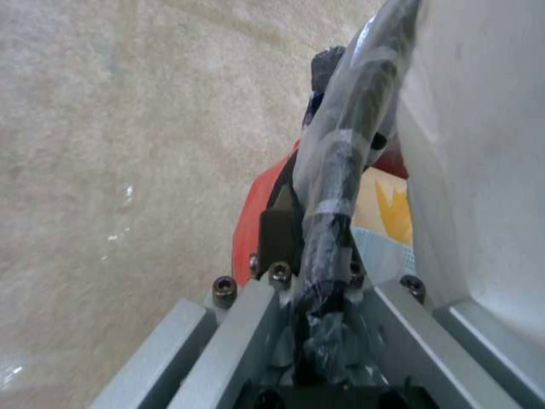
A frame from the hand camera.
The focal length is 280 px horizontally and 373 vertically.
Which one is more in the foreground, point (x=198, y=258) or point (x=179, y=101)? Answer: Between point (x=198, y=258) and point (x=179, y=101), the one more in the foreground is point (x=198, y=258).
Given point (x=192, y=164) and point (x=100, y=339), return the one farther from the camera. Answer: In this photo, of point (x=192, y=164) and point (x=100, y=339), the more distant one is point (x=192, y=164).
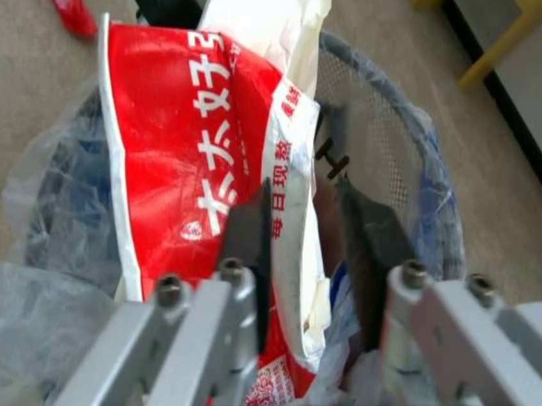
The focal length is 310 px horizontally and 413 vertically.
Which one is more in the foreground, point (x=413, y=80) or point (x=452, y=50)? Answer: Between point (x=413, y=80) and point (x=452, y=50), the one more in the foreground is point (x=413, y=80).
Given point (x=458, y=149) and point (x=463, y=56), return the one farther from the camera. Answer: In this photo, of point (x=458, y=149) and point (x=463, y=56), the more distant one is point (x=463, y=56).
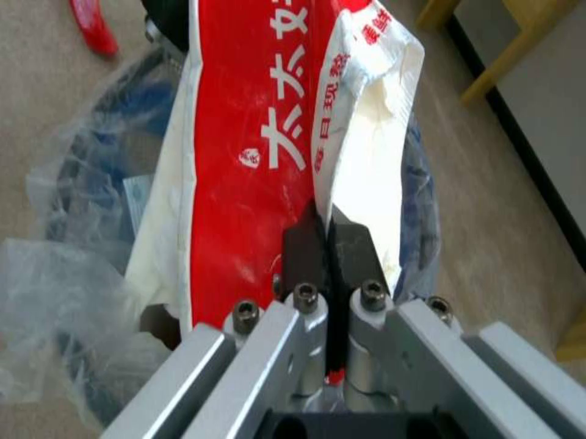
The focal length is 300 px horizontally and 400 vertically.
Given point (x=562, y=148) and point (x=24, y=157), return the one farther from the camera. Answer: In this photo, of point (x=562, y=148) and point (x=24, y=157), the more distant one is point (x=562, y=148).
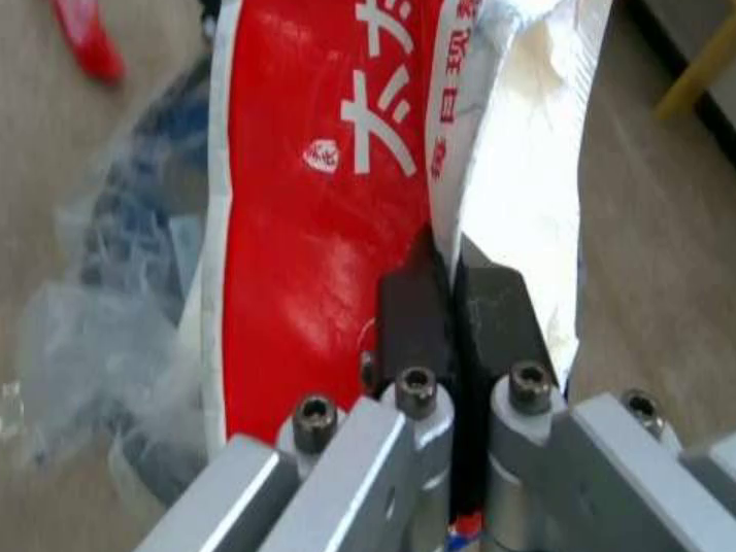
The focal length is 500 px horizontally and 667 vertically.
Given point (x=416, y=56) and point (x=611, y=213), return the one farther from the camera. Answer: In this photo, of point (x=416, y=56) and point (x=611, y=213), the more distant one is point (x=611, y=213).
